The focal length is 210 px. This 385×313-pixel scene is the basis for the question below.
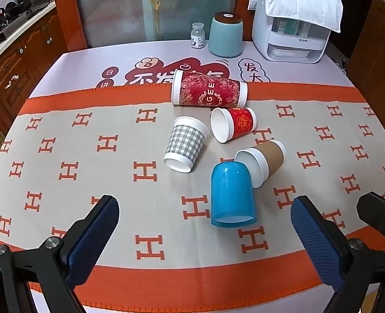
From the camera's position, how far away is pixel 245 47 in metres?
0.691

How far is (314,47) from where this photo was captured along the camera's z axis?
571mm

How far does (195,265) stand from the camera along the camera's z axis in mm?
313

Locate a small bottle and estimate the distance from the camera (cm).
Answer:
(198, 35), 63.7 cm

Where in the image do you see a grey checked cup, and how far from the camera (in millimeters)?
[185, 144], 372 millimeters

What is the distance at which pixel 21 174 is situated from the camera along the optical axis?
39.1 centimetres

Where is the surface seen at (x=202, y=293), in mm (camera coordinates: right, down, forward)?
(13, 215, 285)

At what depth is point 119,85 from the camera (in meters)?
0.560

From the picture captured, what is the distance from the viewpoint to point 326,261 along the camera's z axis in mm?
68

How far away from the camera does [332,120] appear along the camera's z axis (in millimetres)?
488

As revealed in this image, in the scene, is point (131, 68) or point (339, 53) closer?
point (131, 68)

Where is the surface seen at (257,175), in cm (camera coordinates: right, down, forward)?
(11.1, 3.4, 35.7)

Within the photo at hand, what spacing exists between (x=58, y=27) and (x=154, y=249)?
228.2 cm

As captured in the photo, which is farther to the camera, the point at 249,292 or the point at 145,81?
the point at 145,81

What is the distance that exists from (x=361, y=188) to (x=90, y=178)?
589 mm

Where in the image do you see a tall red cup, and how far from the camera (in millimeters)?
(209, 93), 452 millimeters

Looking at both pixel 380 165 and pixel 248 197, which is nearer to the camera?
pixel 248 197

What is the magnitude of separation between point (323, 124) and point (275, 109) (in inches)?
5.45

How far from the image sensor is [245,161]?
378 mm

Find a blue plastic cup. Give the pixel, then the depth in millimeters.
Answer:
(232, 196), 319 millimeters

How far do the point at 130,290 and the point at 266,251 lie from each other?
23.0 centimetres

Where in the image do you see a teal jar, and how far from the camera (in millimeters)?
(226,35), 574 millimeters

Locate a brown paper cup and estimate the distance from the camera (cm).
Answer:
(261, 162), 34.1 cm
